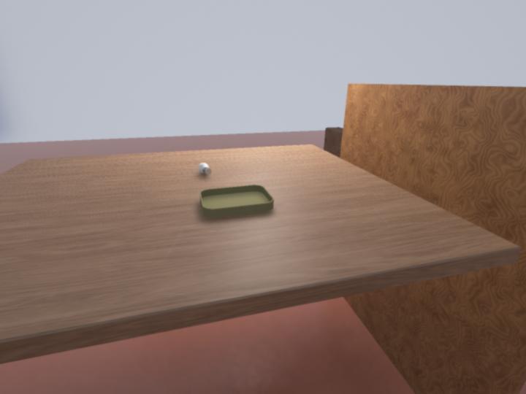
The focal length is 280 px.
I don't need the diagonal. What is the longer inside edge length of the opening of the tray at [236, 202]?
130 millimeters
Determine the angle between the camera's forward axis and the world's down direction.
68°
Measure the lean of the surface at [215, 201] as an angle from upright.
90°
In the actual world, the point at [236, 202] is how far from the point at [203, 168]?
202 millimeters
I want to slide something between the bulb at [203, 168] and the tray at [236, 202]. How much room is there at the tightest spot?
129 millimeters
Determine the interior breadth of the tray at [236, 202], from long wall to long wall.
99 millimeters
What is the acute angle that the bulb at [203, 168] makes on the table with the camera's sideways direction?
59°
